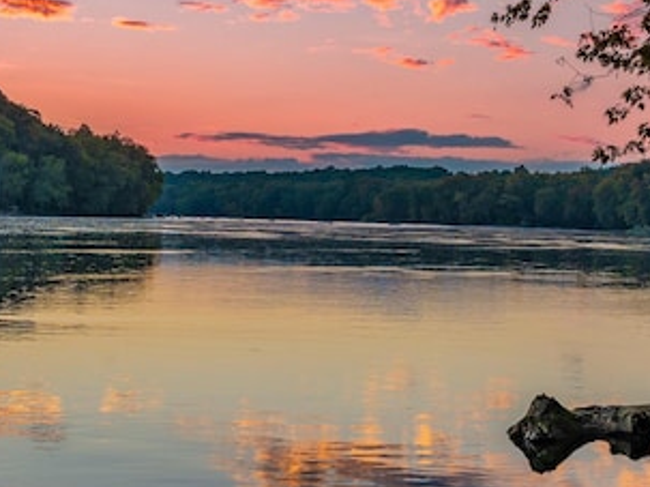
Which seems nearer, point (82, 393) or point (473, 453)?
point (473, 453)

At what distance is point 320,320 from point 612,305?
834 inches

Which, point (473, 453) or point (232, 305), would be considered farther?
point (232, 305)

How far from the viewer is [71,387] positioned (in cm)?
3165

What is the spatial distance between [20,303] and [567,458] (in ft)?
114

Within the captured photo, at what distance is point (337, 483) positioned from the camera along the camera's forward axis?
2158 centimetres

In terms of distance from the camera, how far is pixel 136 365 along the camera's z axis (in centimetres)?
3652

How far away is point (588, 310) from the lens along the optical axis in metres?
63.7

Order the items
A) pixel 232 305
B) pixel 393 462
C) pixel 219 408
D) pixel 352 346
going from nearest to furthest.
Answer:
pixel 393 462 → pixel 219 408 → pixel 352 346 → pixel 232 305

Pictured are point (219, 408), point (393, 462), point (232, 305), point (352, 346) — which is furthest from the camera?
point (232, 305)

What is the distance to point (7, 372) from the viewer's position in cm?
3345

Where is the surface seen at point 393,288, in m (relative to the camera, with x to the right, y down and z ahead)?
(4.03, 2.66, 74.08)

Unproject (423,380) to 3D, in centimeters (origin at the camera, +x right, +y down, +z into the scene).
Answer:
(280, 391, 3582)

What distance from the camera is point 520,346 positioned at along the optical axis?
1821 inches

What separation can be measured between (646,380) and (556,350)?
722cm

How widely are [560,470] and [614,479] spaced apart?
1.05 m

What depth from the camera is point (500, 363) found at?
4101 cm

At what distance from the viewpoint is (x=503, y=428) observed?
1123 inches

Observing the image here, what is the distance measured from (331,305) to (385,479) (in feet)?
125

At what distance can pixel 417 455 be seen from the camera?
24635 millimetres

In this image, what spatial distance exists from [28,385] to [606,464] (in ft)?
48.2

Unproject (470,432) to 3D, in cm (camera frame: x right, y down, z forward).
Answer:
(320, 416, 2779)

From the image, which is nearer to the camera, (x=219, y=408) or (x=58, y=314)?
(x=219, y=408)
